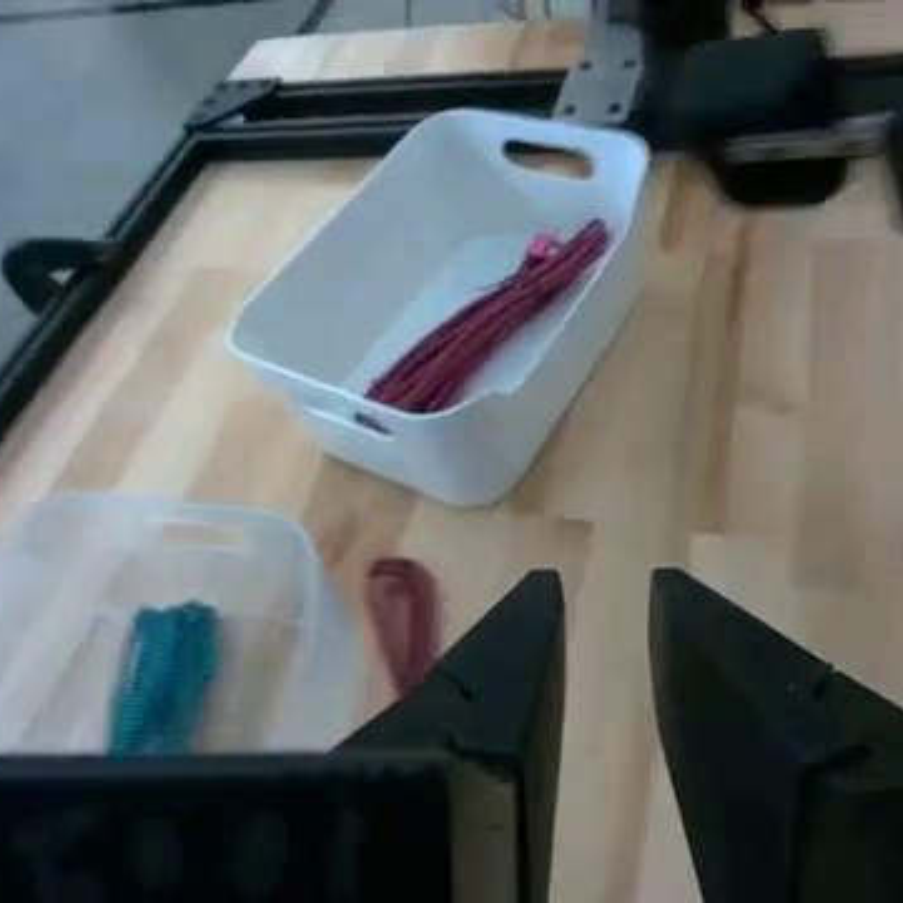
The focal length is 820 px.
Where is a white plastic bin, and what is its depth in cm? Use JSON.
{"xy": [420, 242], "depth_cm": 46.8}
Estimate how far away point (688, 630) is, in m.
0.086
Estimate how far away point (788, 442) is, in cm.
38.4
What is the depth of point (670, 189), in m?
0.512
